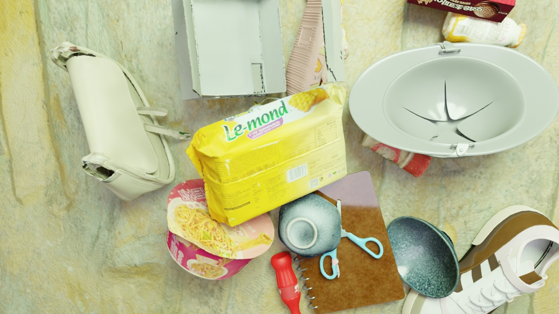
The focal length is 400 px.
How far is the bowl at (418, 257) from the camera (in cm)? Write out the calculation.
Endpoints: (412, 216), (436, 298)
True span ≈ 13.7 cm
Apparent span = √((436 - 412)² + (298 - 216)²) = 85 px
Distance from the camera = focal length × true span / apparent span = 400 × 13.7 / 85 = 64.5 cm
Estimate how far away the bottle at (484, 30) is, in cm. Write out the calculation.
Endpoints: (443, 25), (525, 33)
True span ≈ 12.3 cm
Apparent span = √((525 - 443)² + (33 - 25)²) = 82 px
Distance from the camera = focal length × true span / apparent span = 400 × 12.3 / 82 = 60.0 cm
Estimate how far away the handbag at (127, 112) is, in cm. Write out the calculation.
Endpoints: (51, 52), (174, 179)
True span ≈ 28.1 cm
Apparent span = √((174 - 51)² + (179 - 52)²) = 177 px
Distance from the camera = focal length × true span / apparent span = 400 × 28.1 / 177 = 63.5 cm
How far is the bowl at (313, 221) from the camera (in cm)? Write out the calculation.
Endpoints: (310, 193), (309, 257)
True span ≈ 10.3 cm
Apparent span = √((310 - 309)² + (257 - 193)²) = 64 px
Distance from the camera = focal length × true span / apparent span = 400 × 10.3 / 64 = 64.4 cm
